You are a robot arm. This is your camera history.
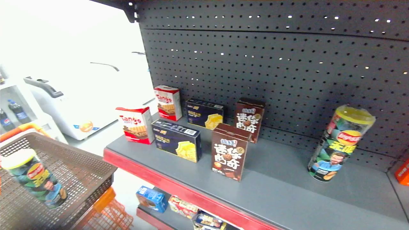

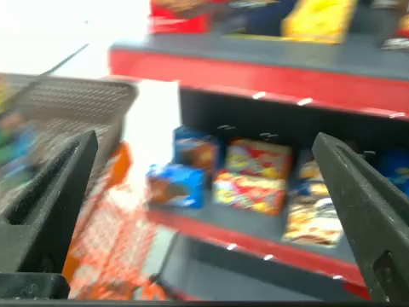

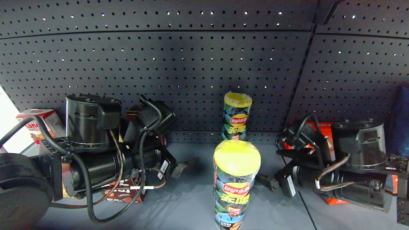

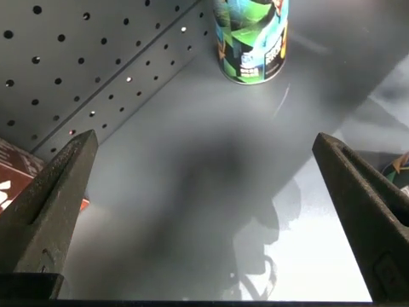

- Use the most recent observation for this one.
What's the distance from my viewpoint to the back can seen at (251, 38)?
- 24.0 centimeters.
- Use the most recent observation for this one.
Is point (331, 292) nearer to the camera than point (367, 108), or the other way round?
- Point (331, 292).
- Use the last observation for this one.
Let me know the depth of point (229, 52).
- 26.2 centimeters.
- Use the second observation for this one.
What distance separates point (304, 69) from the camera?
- 36.7 centimeters.
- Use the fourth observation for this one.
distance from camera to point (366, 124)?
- 24.5 centimeters.
